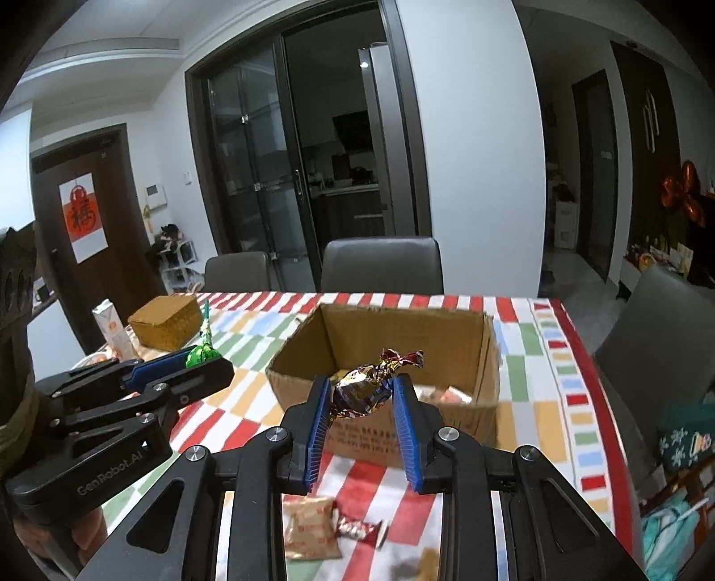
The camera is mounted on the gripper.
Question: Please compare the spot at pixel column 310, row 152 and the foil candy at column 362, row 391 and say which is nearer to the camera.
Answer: foil candy at column 362, row 391

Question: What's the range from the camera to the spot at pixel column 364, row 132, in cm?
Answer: 305.3

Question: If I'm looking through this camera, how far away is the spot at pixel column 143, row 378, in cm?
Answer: 11.9

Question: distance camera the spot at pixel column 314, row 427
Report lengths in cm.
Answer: 8.2

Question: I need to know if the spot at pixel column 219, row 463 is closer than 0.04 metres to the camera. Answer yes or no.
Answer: no

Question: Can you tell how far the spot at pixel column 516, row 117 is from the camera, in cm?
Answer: 89.7

